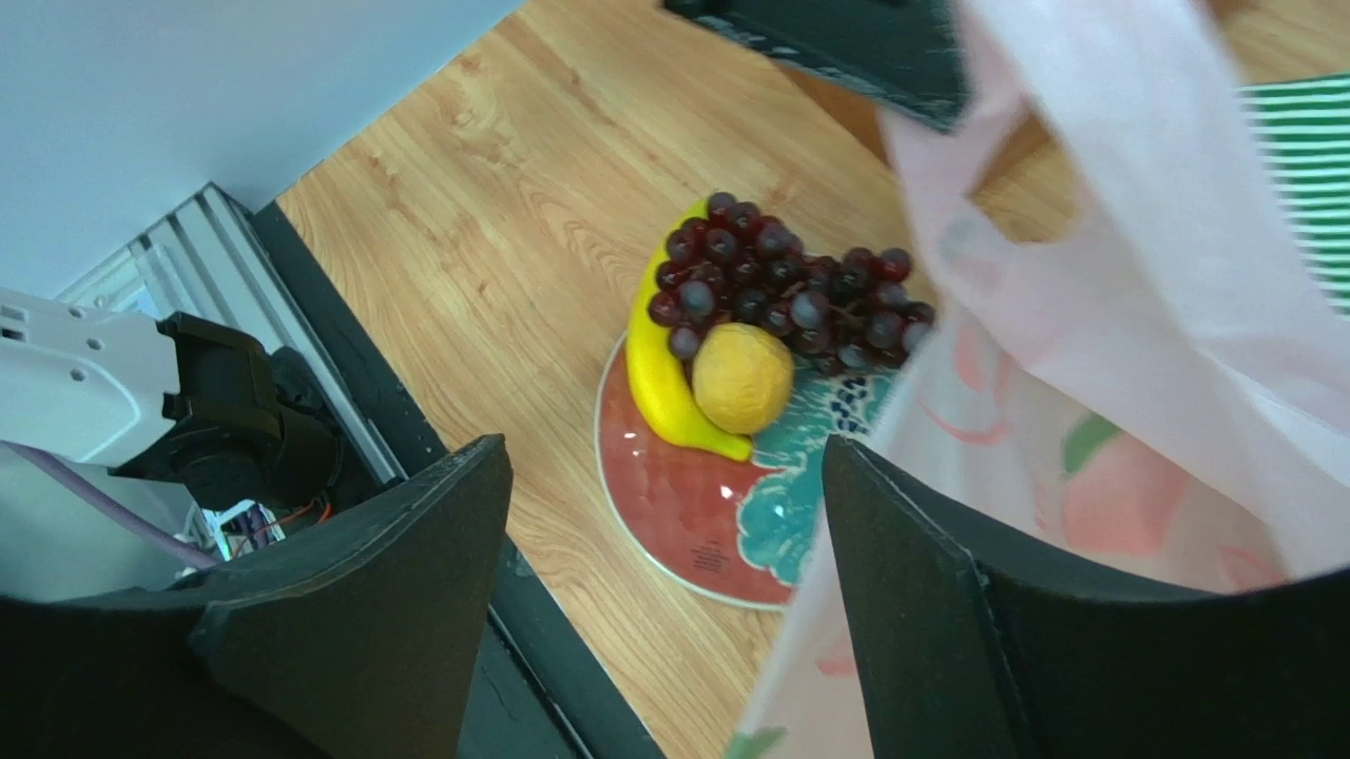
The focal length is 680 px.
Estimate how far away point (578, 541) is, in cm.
42.1
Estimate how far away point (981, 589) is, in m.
0.074
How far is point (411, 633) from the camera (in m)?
0.094
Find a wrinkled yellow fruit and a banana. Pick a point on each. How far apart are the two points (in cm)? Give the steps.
Wrinkled yellow fruit: at (743, 362), depth ≈ 36.8 cm
Banana: at (658, 386), depth ≈ 39.4 cm
Gap in the image plane ≈ 4.8 cm
Depth gap = 39.4 - 36.8 = 2.6 cm
Distance = √(gap in the image plane² + depth gap²) = √(4.8² + 2.6²) = 5.5 cm
